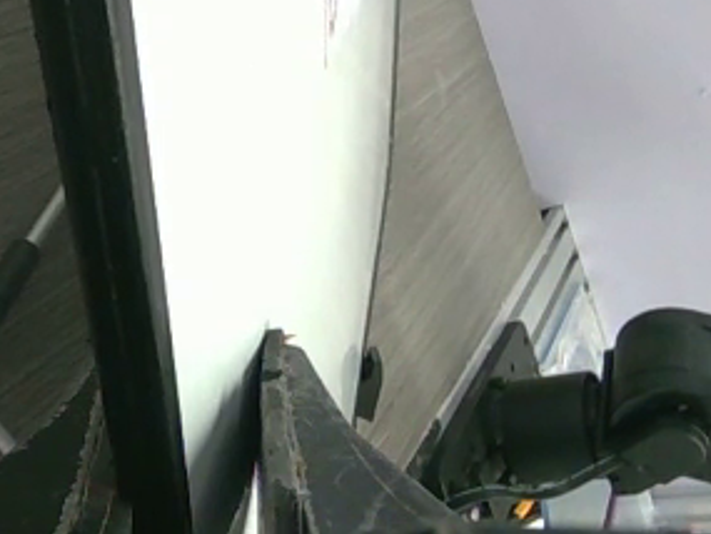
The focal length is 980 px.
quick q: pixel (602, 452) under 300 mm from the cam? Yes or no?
no
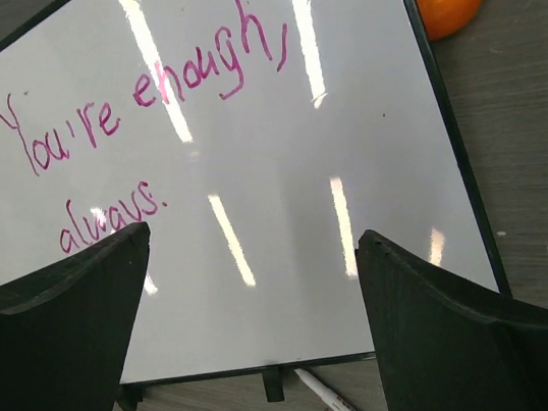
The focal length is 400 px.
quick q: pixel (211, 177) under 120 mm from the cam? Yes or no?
no
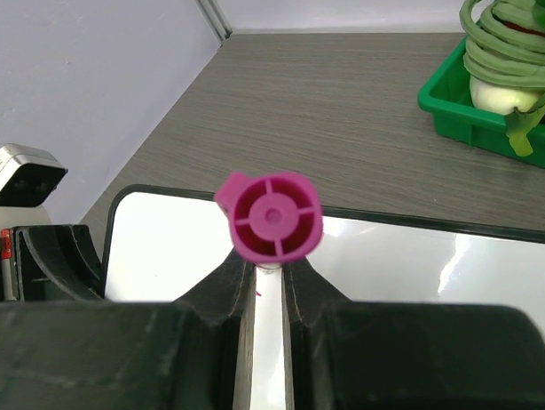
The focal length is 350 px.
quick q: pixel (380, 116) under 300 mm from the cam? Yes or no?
no
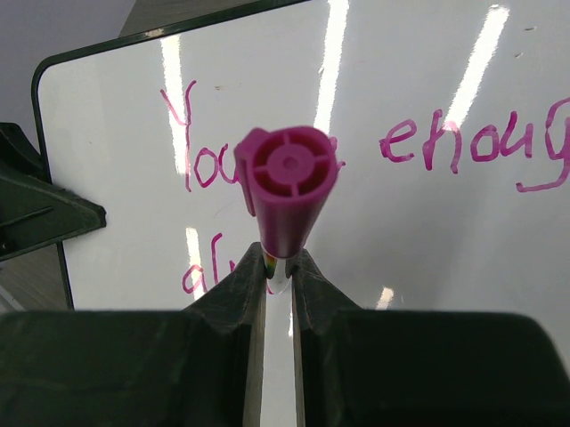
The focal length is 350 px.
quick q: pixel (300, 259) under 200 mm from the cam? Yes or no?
yes
